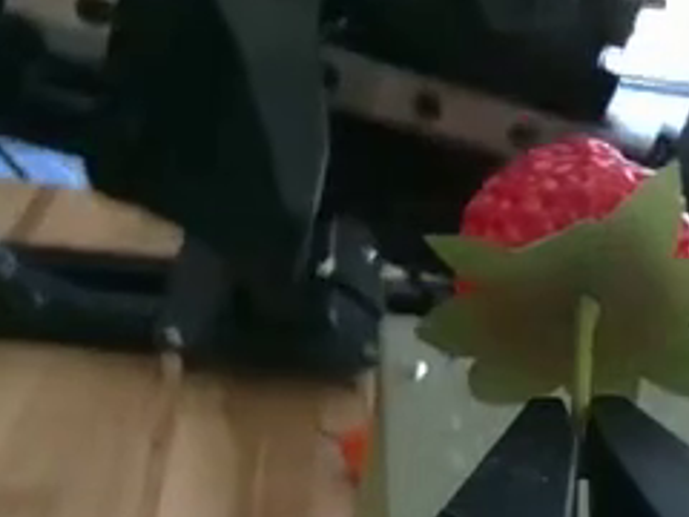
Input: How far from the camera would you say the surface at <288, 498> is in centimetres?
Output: 45.6
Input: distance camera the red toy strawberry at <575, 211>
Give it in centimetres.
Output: 10.8
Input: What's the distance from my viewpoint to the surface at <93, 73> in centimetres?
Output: 17.8
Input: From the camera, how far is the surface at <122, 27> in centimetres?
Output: 15.9
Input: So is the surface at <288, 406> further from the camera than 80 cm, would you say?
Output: Nope
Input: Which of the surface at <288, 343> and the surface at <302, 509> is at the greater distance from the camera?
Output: surface at <288, 343>
